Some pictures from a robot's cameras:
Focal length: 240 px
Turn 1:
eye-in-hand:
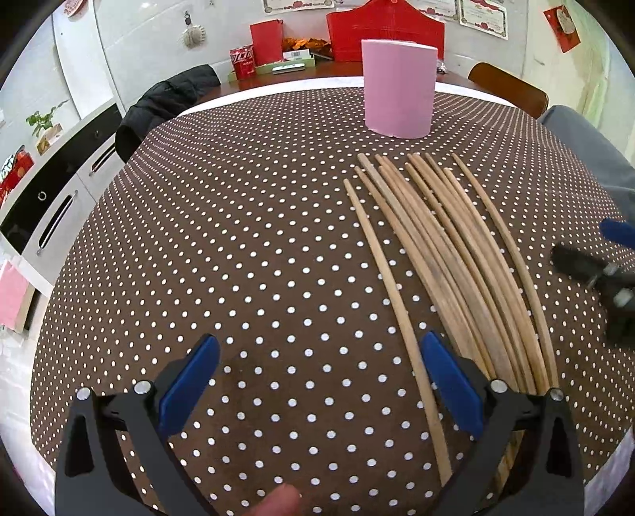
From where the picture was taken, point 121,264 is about 6.4 inches away.
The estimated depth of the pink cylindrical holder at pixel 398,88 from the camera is 7.2 inches.
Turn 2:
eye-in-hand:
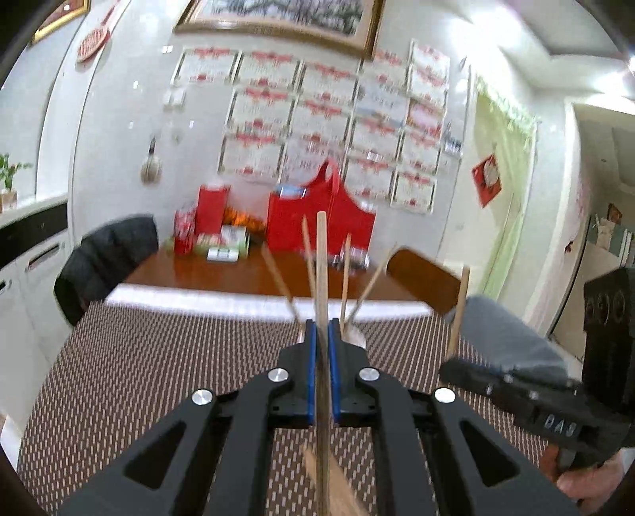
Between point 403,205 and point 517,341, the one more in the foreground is point 517,341.
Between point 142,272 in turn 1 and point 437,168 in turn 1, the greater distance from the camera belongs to point 437,168 in turn 1.
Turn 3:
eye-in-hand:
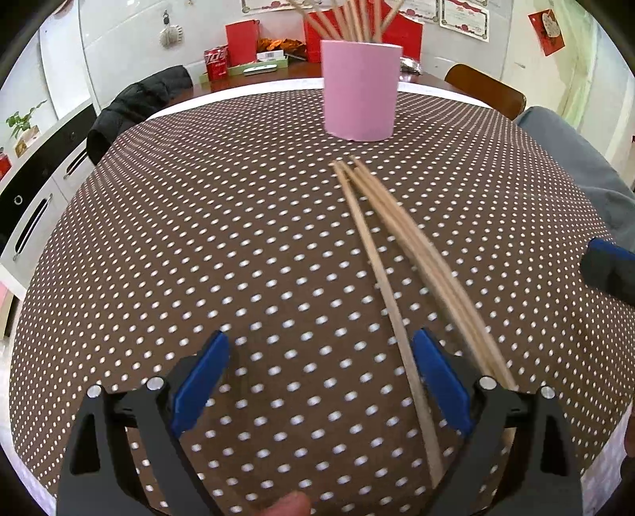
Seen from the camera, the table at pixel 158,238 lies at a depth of 6.3 inches.
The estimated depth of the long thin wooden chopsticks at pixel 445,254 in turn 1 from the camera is 5.4 inches.
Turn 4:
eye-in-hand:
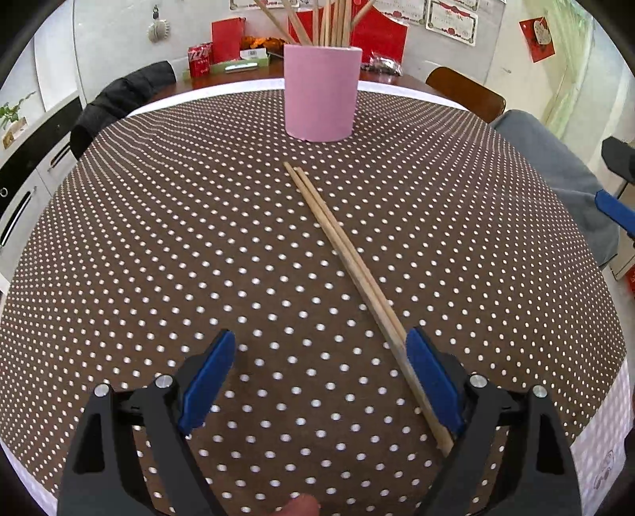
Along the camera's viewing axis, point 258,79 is 16.8 inches out.
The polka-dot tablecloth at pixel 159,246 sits 6.1 inches from the camera.
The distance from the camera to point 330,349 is 4.9 inches.
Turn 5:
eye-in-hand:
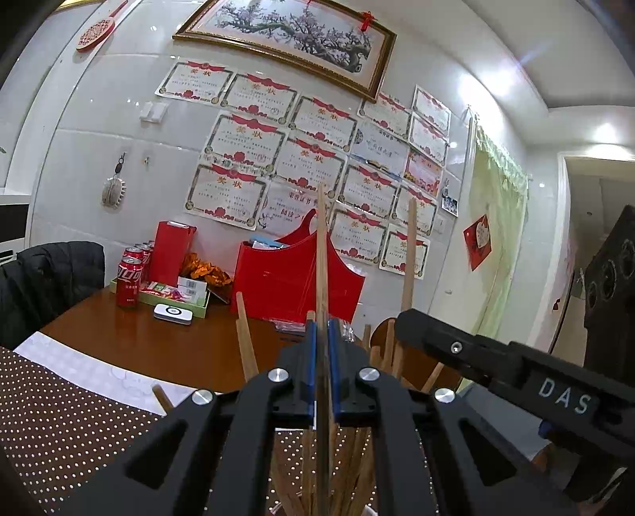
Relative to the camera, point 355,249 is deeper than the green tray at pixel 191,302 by 15.9 inches.
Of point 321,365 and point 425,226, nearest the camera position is point 321,365.
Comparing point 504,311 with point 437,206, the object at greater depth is point 504,311.
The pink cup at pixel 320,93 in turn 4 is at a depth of 7.8 inches.
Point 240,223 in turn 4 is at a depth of 6.7 inches.
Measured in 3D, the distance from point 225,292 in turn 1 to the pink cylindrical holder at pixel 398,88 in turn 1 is 9.3 inches.
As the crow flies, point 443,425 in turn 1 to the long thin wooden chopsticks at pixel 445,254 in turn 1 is 3.9 inches.
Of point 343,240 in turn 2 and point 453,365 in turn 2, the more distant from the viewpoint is point 343,240 in turn 2.
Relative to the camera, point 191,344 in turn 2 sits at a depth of 13.8 inches.
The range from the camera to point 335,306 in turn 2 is 22.6 inches.
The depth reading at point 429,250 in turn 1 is 5.6 inches.
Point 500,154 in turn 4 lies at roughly 11.7 inches from the camera.
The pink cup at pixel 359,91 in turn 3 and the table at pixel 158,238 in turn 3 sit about 8.5 inches from each other.
